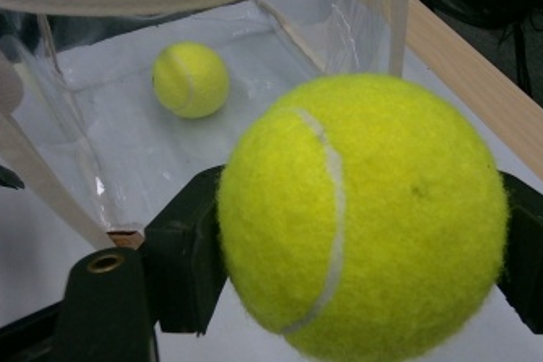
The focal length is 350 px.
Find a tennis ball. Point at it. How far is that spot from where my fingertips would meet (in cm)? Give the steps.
Where the fingertips would meet: pixel (349, 193), depth ≈ 11.2 cm
Tennis ball: pixel (190, 70), depth ≈ 29.2 cm
Forward = object depth − fingertip depth = 29.2 − 11.2 = 18.0 cm
Right of the fingertips ≈ -11.8 cm
Down from the fingertips ≈ -8.9 cm
Total distance = √(forward² + right² + down²) = √(18.0² + (-11.8)² + (-8.9)²) = 23.3 cm
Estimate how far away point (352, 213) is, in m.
0.06
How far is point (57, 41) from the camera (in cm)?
36.3
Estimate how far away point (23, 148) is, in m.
0.15
